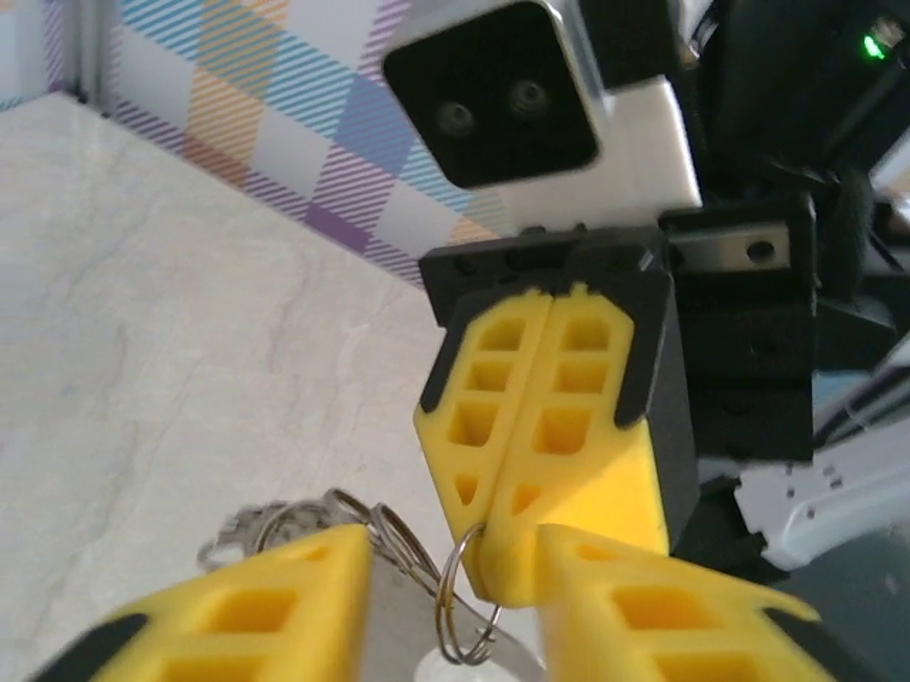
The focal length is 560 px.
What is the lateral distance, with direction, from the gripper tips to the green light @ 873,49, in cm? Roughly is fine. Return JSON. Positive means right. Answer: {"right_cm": 12}
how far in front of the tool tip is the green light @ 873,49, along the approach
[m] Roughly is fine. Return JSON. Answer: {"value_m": 0.10}
